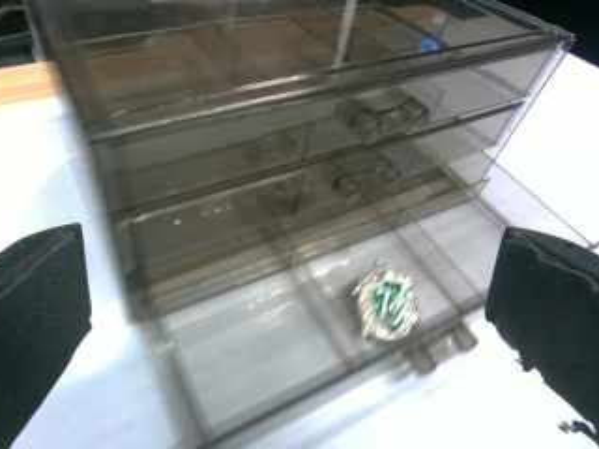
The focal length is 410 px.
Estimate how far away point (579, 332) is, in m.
0.07
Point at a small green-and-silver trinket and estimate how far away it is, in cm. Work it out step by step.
Position in the image: (384, 302)
Edges: (357, 307), (415, 293)
Apparent size = sqrt((415 - 357)**2 + (307 - 293)**2) = 60 px
Physical size ~ 3.1 cm
Distance from the camera = focal length * physical size / apparent size = 410 * 3.1 / 60 = 21.2 cm
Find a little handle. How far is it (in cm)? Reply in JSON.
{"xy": [440, 348], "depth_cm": 17.7}
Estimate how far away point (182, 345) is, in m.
0.18
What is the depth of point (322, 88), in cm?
14.7
